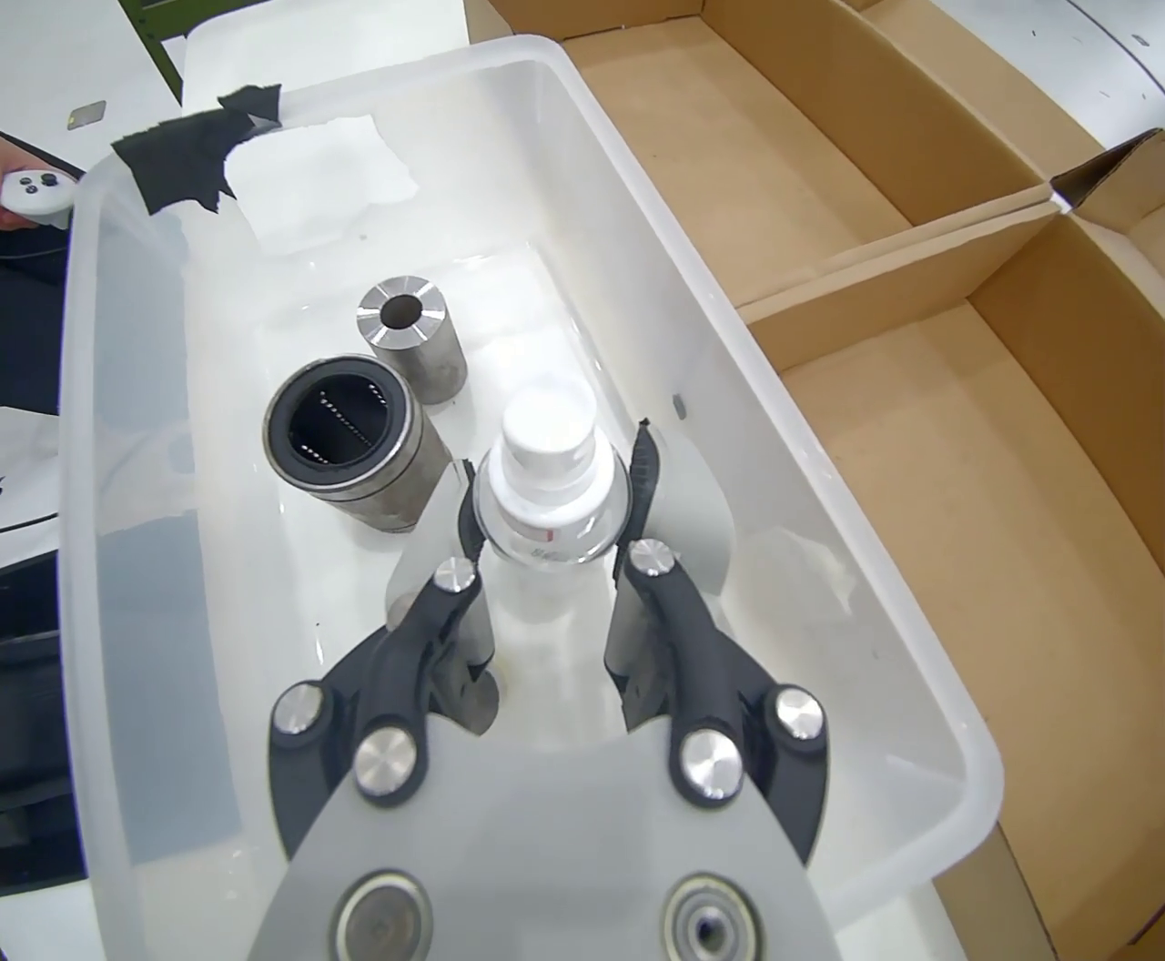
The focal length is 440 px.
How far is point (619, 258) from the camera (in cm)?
17.1
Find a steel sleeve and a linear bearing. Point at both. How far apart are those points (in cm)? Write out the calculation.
Steel sleeve: at (410, 338), depth ≈ 17.8 cm
Linear bearing: at (350, 438), depth ≈ 17.6 cm
Difference across the image ≈ 4.7 cm
Depth difference = 17.8 - 17.6 = 0.2 cm
Distance = √(difference across the image² + depth difference²) = √(4.7² + 0.2²) = 4.7 cm
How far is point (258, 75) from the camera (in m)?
0.328
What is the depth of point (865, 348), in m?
0.233
